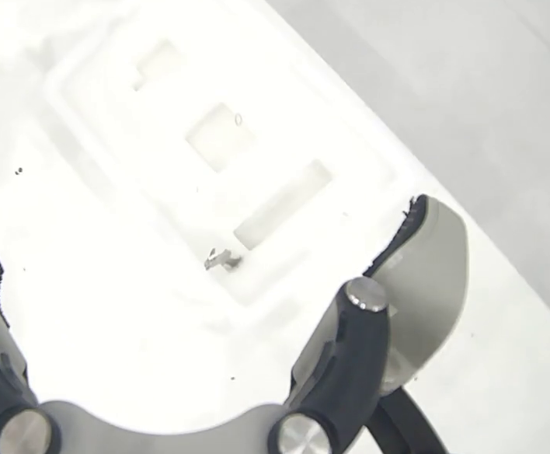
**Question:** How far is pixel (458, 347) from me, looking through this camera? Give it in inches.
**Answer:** 15.1 inches

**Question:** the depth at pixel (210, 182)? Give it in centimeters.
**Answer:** 32.6 centimeters

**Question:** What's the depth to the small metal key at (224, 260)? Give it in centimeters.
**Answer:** 32.9 centimeters

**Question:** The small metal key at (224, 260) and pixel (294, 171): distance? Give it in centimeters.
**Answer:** 9.8 centimeters

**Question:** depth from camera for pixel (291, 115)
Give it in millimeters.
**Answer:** 331 millimeters

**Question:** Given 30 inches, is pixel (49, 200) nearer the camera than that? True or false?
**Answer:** true

